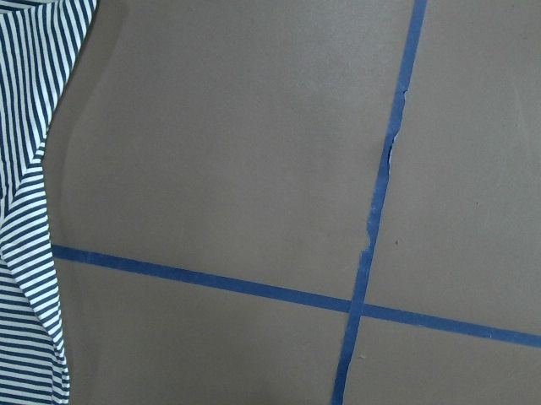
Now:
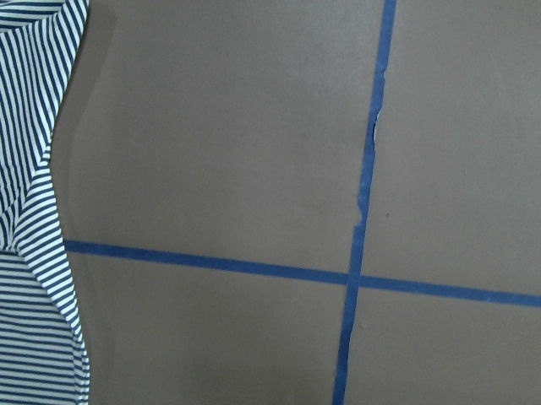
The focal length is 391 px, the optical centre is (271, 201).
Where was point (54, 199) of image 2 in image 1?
[44, 200]
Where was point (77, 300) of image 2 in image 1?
[61, 312]
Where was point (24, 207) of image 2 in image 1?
[11, 208]
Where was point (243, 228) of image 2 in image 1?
[246, 245]
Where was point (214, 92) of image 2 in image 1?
[226, 99]
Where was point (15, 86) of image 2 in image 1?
[11, 73]
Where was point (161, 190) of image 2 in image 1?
[162, 198]
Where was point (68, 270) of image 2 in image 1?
[55, 279]
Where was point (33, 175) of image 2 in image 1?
[24, 173]
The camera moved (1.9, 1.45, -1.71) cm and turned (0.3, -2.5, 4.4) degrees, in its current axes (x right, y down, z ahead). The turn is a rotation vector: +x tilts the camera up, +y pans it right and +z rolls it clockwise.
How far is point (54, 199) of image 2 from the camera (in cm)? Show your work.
Same point in image 1: (44, 200)
Lens distortion: small
Without the rotation = (44, 200) rotated by (-0.3, 2.5, -4.4) degrees = (67, 218)
Parallax in y = 218 - 199 = 19 px
Pixels from centre = 218 - 201 = 17 px
Depth = (focal length * move down - pixels from centre * move ahead) / parallax = (391 * 1.45 - 17 * (-1.71)) / 19 = (566.95 - (-29.07)) / 19 = 596.02 / 19 = 31.4 cm
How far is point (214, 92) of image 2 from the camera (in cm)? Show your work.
Same point in image 1: (226, 99)
Lens distortion: small
Without the rotation = (226, 99) rotated by (-0.3, 2.5, -4.4) degrees = (236, 105)
Parallax in x = 236 - 214 = 22 px
Pixels from centre = 236 - 271 = -35 px
Depth = (focal length * move right - pixels from centre * move ahead) / parallax = (391 * 1.9 - (-35) * (-1.71)) / 22 = (742.9 - 59.85) / 22 = 683.05 / 22 = 31.0 cm
